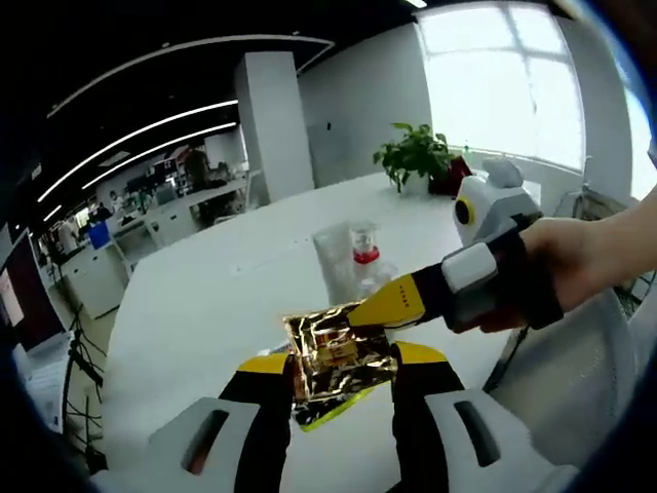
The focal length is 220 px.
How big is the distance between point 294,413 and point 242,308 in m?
0.267

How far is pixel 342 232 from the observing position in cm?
27.8

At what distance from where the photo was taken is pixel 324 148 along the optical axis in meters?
3.458

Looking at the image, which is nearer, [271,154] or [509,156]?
[509,156]

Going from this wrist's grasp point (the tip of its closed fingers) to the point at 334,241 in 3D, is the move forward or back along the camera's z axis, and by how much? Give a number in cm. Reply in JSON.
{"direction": "forward", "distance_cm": 14.8}

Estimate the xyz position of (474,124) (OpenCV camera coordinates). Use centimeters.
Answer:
(146.2, -125.0, 162.9)

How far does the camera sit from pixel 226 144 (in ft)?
15.413

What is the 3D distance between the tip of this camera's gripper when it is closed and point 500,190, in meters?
0.171

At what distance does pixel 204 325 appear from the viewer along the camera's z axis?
0.389m

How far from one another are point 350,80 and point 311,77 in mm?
975

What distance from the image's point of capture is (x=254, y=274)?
1.796 ft

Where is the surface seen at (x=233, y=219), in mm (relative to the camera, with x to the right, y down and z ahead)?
(-518, -139, 1041)

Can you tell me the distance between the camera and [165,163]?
11.430 ft

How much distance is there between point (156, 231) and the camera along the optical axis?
171.6 centimetres

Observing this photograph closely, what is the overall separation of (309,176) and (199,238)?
2.470 metres

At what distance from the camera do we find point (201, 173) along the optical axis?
131.37 inches

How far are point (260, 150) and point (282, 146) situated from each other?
1.098ft

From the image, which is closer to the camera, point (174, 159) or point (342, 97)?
point (342, 97)

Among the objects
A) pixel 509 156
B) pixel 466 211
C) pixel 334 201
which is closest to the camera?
pixel 466 211

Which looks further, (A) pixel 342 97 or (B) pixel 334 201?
(A) pixel 342 97

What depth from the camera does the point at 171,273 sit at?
614 mm

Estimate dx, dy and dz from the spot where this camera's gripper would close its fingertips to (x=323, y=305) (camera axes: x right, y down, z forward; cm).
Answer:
(-1.6, 6.5, 28.8)

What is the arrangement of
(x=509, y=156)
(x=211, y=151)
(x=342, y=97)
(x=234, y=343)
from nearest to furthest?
(x=234, y=343) < (x=509, y=156) < (x=342, y=97) < (x=211, y=151)

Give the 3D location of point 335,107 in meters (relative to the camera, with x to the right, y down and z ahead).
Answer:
(0.031, -2.171, 2.912)

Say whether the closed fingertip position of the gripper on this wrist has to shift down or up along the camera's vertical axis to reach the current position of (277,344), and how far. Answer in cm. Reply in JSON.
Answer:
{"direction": "down", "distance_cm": 11.9}

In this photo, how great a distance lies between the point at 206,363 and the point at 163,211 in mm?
2638

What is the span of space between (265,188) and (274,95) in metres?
1.328
